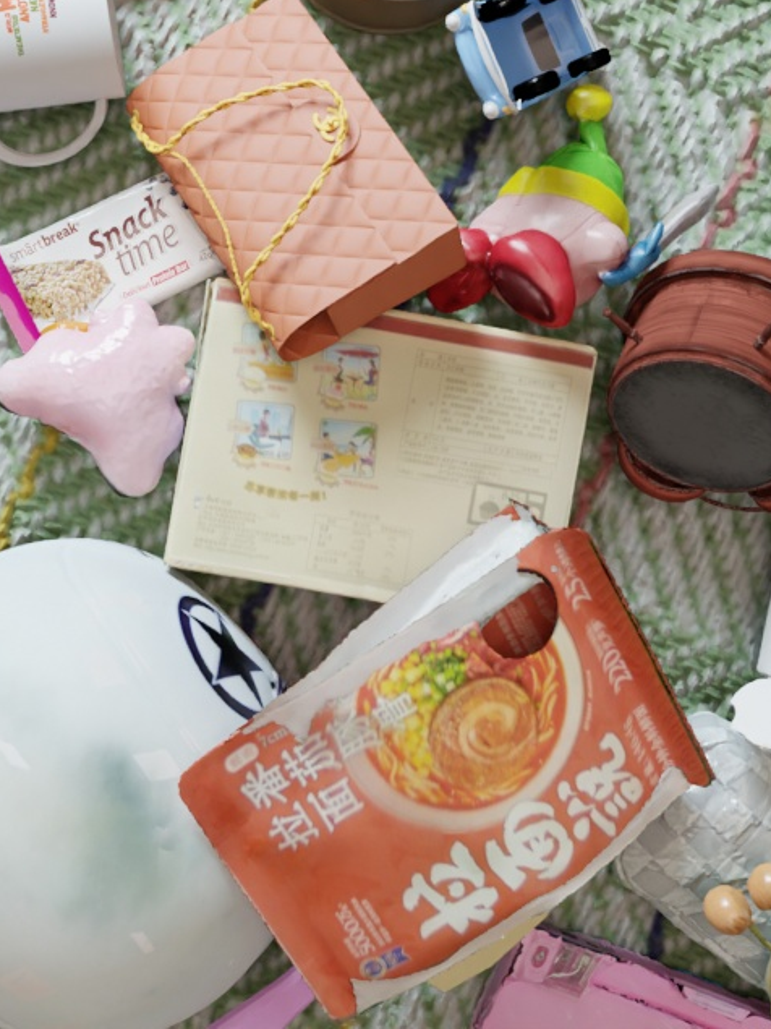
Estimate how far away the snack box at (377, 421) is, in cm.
79.4
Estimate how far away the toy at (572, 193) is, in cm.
78.3
